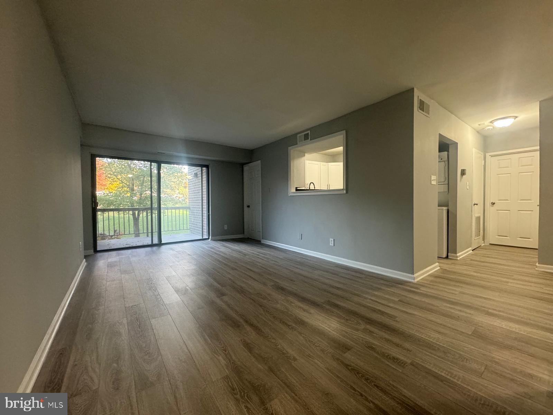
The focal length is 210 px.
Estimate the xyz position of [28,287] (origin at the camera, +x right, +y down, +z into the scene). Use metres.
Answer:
(-1.52, 0.49, 1.32)

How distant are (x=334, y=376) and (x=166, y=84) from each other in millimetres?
3386

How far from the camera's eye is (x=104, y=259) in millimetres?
4066

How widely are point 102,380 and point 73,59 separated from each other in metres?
2.92

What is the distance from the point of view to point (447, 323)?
1874 mm

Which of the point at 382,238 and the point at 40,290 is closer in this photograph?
the point at 40,290

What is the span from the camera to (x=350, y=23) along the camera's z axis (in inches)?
69.6

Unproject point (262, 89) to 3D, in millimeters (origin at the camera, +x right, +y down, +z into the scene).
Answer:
(-189, -1562, 2830)

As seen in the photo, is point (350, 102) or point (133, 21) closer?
point (133, 21)

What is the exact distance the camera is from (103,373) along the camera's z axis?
1.34 meters

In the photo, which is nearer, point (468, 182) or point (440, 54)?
point (440, 54)

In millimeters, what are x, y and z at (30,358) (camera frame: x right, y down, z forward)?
(-1475, 904, 1288)

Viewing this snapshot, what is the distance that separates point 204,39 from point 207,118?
76.7 inches

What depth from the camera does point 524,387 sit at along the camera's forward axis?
123 centimetres

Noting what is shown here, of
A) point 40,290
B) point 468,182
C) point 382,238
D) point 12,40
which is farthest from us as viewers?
point 468,182

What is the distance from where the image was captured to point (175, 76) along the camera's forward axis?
8.24 ft

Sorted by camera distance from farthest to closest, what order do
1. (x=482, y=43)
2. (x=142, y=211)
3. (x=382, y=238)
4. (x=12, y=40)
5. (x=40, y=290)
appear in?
1. (x=142, y=211)
2. (x=382, y=238)
3. (x=482, y=43)
4. (x=40, y=290)
5. (x=12, y=40)

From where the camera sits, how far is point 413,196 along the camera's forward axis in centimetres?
282

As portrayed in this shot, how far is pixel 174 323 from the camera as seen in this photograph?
1894 mm

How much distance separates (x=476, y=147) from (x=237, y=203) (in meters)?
5.96

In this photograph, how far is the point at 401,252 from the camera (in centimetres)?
292

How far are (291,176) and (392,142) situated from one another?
222cm

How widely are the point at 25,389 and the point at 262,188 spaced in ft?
16.0
